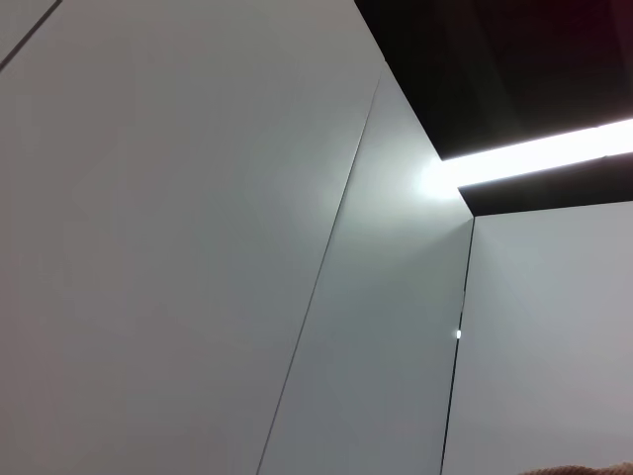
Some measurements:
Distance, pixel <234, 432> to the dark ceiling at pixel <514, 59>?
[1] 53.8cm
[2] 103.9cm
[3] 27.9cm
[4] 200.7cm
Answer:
4
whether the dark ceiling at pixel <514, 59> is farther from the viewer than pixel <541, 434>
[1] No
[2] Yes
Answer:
2
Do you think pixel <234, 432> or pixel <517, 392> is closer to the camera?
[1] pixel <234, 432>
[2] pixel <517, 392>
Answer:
1
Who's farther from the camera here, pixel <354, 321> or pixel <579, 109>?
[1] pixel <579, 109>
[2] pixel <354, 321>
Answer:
1
